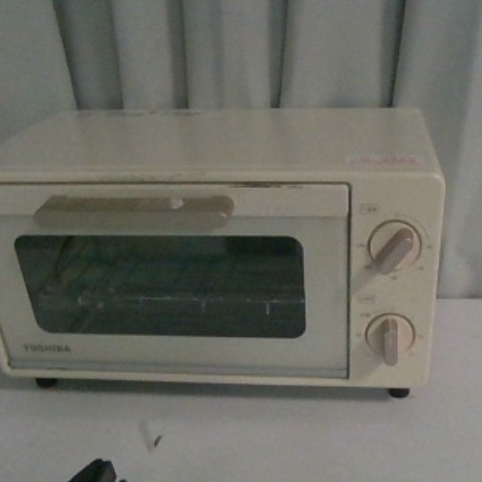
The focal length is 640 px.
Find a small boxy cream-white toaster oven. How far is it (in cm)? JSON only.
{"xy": [158, 202], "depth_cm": 39.3}
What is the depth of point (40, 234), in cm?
43.2
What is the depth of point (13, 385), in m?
0.550
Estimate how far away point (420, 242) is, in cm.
39.2
